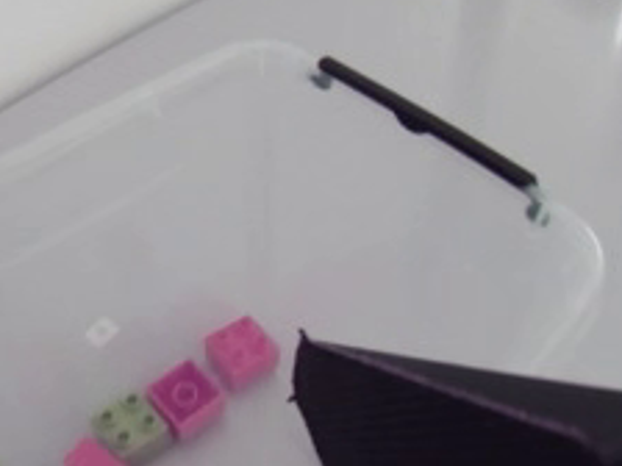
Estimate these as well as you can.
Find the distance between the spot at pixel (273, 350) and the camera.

35.3cm.

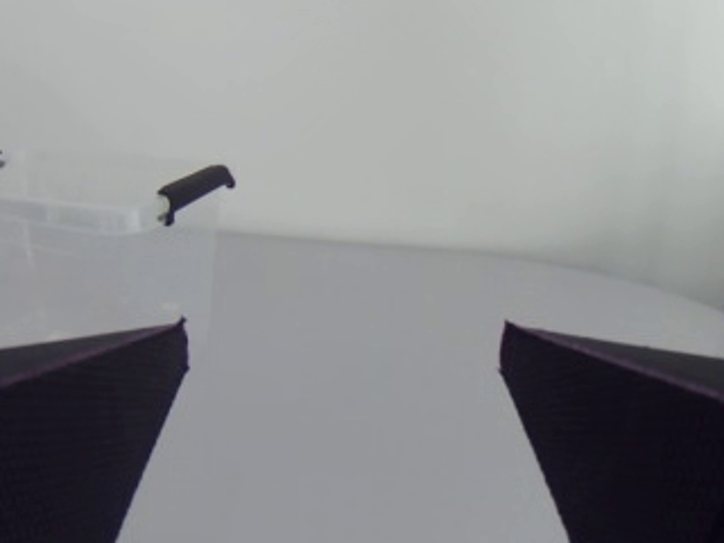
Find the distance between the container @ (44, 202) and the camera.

29.0cm.

